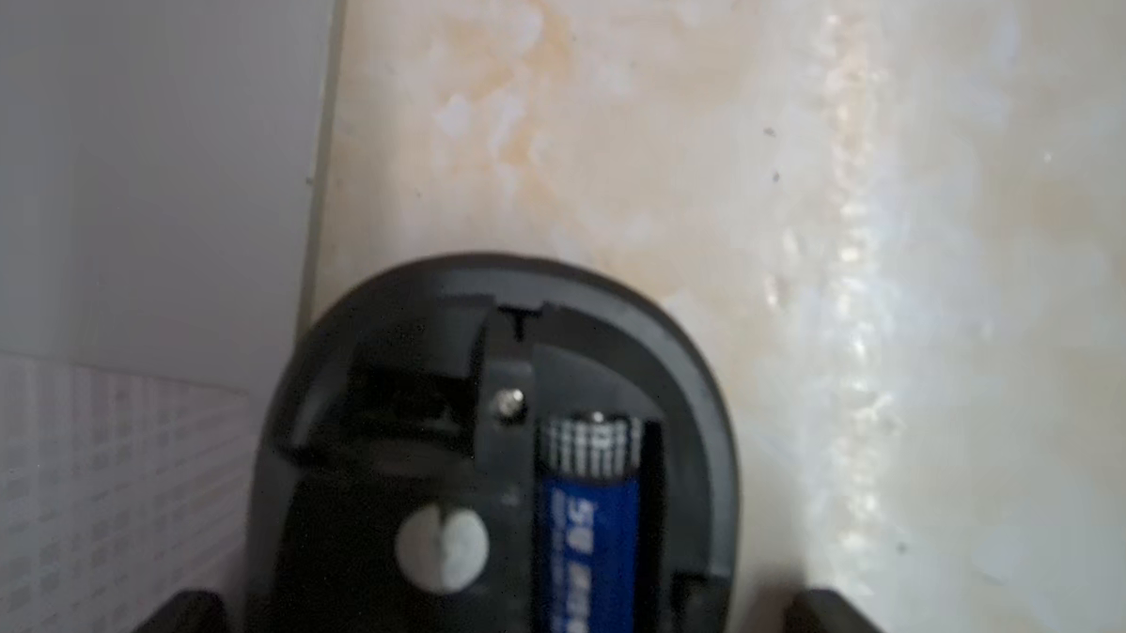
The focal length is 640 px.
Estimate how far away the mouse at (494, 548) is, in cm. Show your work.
Physical size ≈ 5.8 cm
Opposite edges: (248, 548), (734, 548)
Size in pixels = 734 - 248 = 486 px
Distance from the camera = focal length × physical size / size in pixels = 640 × 5.8 / 486 = 7.6 cm
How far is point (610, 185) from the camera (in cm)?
10.2
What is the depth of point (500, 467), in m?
0.071
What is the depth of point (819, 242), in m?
0.098
